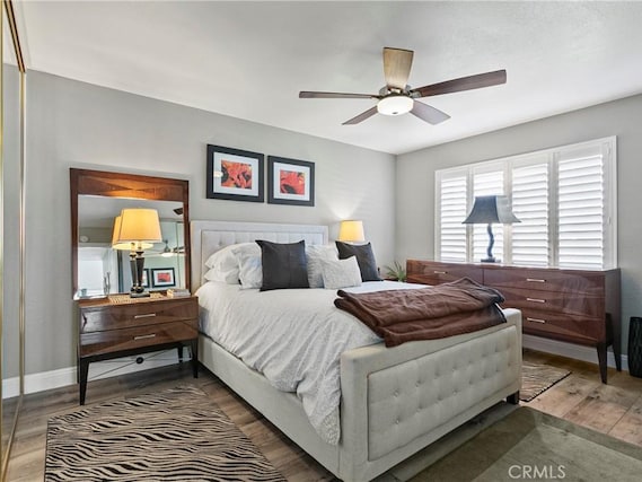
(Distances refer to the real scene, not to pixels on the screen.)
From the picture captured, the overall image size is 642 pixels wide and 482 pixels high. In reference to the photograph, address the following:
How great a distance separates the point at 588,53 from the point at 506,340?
6.96 feet

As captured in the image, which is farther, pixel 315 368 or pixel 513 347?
pixel 513 347

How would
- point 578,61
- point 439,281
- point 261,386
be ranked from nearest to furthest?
point 261,386, point 578,61, point 439,281

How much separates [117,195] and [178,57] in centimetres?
133

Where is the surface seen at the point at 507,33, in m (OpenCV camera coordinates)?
(1.21, -1.34, 2.30)

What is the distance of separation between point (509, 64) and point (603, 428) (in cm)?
259

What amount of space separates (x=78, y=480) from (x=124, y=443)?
0.32 meters

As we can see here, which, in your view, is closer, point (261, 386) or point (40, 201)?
point (261, 386)

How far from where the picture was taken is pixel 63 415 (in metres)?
2.41

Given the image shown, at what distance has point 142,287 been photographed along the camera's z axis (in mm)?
3049

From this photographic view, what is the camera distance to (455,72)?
2841 mm

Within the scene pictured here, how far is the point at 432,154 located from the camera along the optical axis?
5.04 m

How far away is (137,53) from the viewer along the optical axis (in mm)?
2530

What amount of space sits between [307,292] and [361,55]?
1.78 m

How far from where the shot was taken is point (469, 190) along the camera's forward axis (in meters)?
4.58

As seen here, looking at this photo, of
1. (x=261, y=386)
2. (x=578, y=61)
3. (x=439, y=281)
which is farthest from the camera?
(x=439, y=281)

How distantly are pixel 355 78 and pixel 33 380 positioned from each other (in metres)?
3.53

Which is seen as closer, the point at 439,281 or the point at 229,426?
the point at 229,426

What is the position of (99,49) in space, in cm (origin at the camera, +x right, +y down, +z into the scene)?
(-156, -135, 247)

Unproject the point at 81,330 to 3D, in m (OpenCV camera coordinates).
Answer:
(-1.74, 0.65, 2.55)

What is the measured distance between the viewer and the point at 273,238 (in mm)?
3994

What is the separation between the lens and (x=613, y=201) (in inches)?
133

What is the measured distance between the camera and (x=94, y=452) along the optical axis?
201 cm
